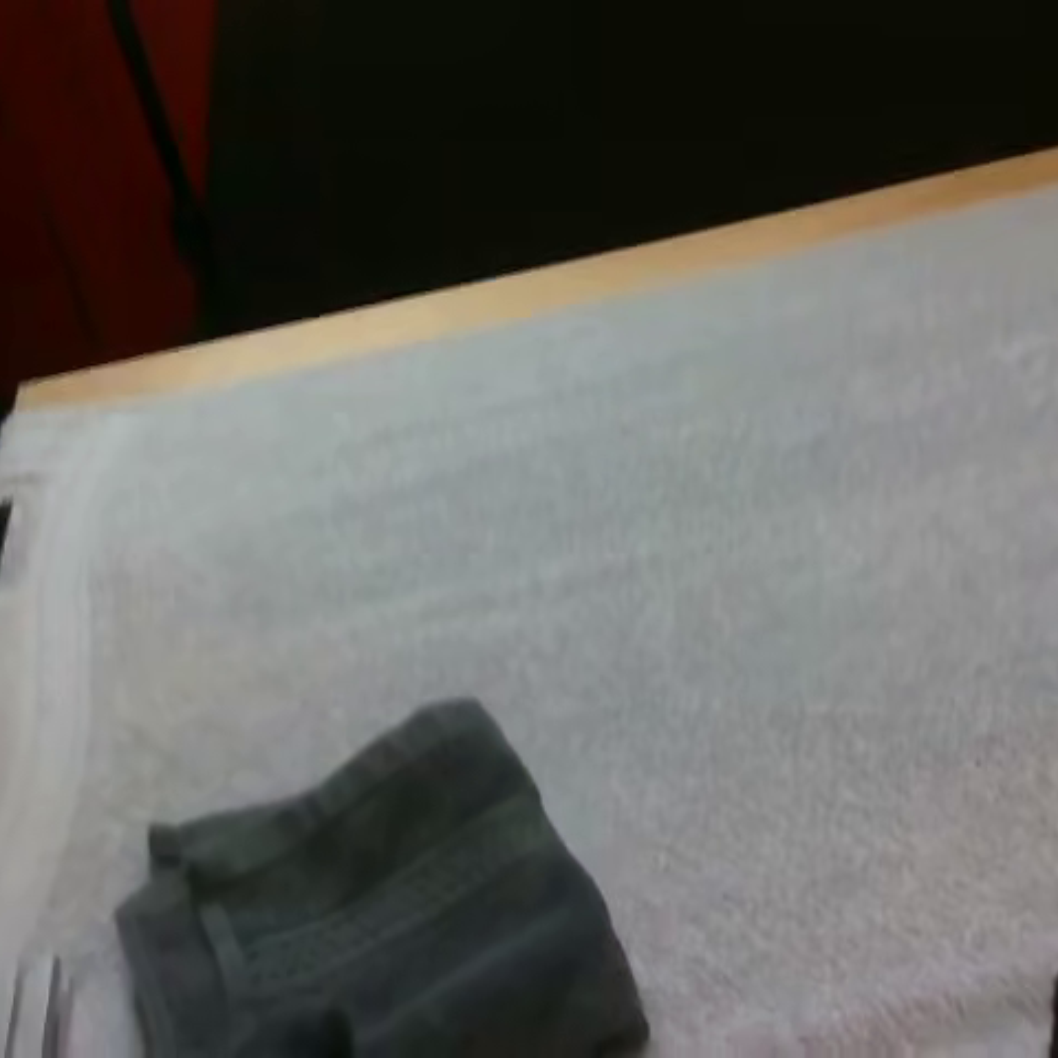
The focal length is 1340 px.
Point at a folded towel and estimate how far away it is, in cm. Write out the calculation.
Position in the image: (371, 913)
Edges: (148, 878), (589, 878)
Apparent span = 589 − 148 = 441 px
True span ≈ 16.6 cm
Distance = focal length × true span ÷ apparent span = 1340 × 16.6 ÷ 441 = 50.4 cm
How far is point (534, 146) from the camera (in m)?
1.120
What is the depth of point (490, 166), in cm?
113.1
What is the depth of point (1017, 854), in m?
0.458
